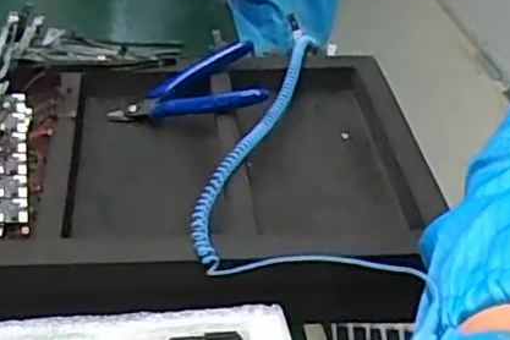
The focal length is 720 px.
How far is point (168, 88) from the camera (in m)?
0.53
